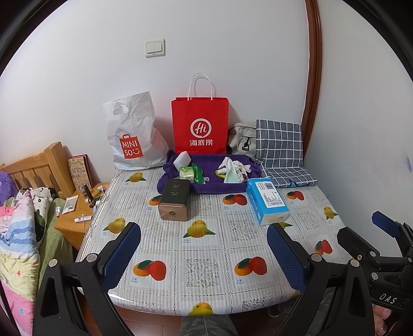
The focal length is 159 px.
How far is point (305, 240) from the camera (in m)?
0.38
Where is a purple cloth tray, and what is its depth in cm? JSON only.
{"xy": [219, 188], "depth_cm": 53.4}
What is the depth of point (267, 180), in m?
0.52
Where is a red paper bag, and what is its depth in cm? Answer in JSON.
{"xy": [200, 126], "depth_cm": 62.2}
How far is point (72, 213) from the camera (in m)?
0.63
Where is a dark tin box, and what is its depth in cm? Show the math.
Position in the image: (175, 203)
Edges: (160, 198), (188, 200)
Apparent size = √((188 − 160)² + (200 − 198)²) = 28 px
Physical size ≈ 7.9 cm
Depth = focal length × physical size / apparent size = 159 × 7.9 / 28 = 44.9 cm
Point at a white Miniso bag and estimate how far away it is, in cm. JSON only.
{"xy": [133, 139], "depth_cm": 53.4}
